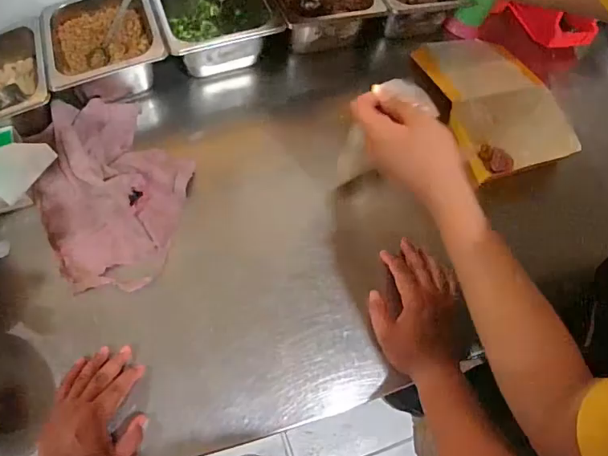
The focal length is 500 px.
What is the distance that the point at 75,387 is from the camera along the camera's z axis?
19.73 inches

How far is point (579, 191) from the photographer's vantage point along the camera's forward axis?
68.0 centimetres

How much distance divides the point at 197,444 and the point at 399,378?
0.254m

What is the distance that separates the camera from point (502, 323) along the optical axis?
385 millimetres

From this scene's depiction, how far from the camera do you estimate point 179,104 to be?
0.717 m

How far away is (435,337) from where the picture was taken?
54.6cm

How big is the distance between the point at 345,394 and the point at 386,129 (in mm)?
308

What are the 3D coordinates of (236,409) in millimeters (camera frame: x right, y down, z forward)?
(-74, 210, 544)

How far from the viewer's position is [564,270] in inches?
23.72

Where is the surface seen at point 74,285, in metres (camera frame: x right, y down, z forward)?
(-0.282, 0.070, 0.563)

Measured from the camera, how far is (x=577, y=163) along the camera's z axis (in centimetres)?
71.2

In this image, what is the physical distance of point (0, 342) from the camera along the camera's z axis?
1.781ft

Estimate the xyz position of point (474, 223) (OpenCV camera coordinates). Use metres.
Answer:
(0.152, -0.005, 0.422)

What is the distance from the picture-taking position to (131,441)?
0.489 m
